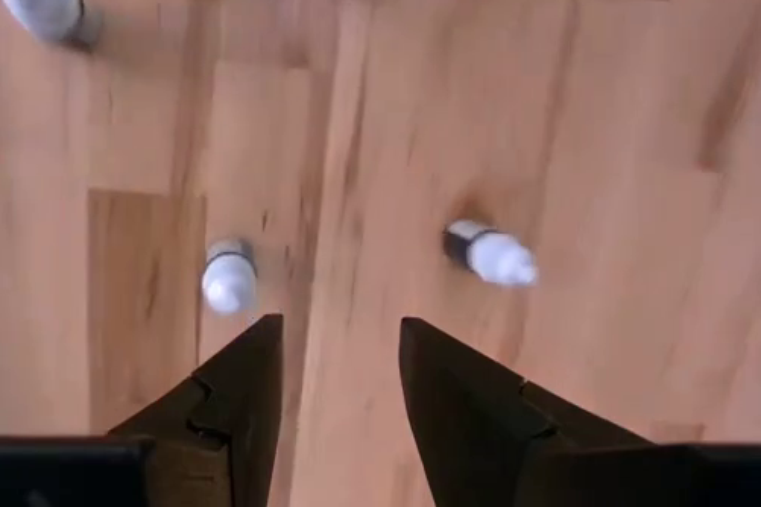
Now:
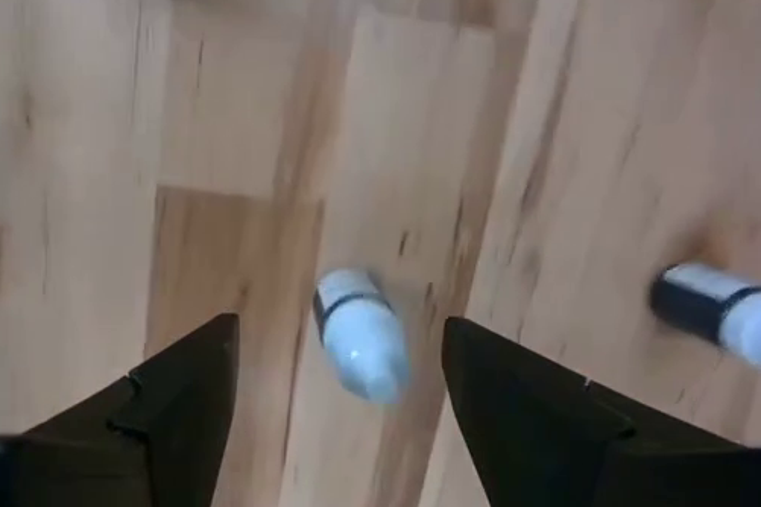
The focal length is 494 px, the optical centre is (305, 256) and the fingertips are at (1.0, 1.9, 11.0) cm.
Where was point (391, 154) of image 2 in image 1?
[249, 158]
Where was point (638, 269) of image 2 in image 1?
[431, 226]
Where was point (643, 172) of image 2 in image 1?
[425, 159]
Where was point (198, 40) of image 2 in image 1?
[107, 90]
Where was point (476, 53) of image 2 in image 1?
[299, 87]
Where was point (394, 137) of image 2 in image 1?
[250, 147]
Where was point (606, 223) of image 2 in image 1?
[404, 196]
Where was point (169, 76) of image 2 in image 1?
[90, 114]
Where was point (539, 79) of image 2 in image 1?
[345, 102]
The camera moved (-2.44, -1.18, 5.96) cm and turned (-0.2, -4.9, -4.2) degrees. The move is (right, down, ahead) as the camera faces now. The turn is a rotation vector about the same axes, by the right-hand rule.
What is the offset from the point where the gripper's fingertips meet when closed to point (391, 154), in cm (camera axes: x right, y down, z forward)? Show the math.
Same point in image 1: (249, 158)
Lens distortion: small
With the camera's turn undone = (249, 158) rotated by (0.2, 4.9, 4.2) degrees = (299, 154)
Disparity in x = 299 - 391 = -92 px
Pixels from centre = 299 - 305 = -6 px
Depth = (focal length * move right - pixels from centre * move ahead) / disparity = (494 * (-2.44) - (-6) * 5.96) / (-92) = (-1205.36 - (-35.76)) / (-92) = -1169.6 / (-92) = 12.7 cm
Right of the camera = (x - centre x) * depth / focal length = (391 - 305) * 12.7 / 494 = 2.2 cm
Down from the camera = (y - centre y) * depth / focal length = (154 - 256) * 12.7 / 494 = -2.6 cm
Offset = (right, down, depth) - fingertips = (2.2, -2.6, 12.7) - (1.0, 1.9, 11.0) = (1.2, -4.5, 1.7) cm
Is that point where the fingertips would close? no
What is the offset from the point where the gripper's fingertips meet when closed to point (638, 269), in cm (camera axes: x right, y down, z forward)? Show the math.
Same point in image 1: (431, 226)
Lens distortion: small
With the camera's turn undone = (431, 226) rotated by (0.2, 4.9, 4.2) degrees = (479, 235)
Disparity in x = 479 - 638 = -159 px
Pixels from centre = 479 - 305 = 174 px
Depth = (focal length * move right - pixels from centre * move ahead) / disparity = (494 * (-2.44) - 174 * 5.96) / (-159) = (-1205.36 - 1037.04) / (-159) = -2242.4 / (-159) = 14.1 cm
Right of the camera = (x - centre x) * depth / focal length = (638 - 305) * 14.1 / 494 = 9.5 cm
Down from the camera = (y - centre y) * depth / focal length = (269 - 256) * 14.1 / 494 = 0.4 cm
Offset = (right, down, depth) - fingertips = (9.5, 0.4, 14.1) - (1.0, 1.9, 11.0) = (8.5, -1.5, 3.1) cm
Is that point where the fingertips would close? no
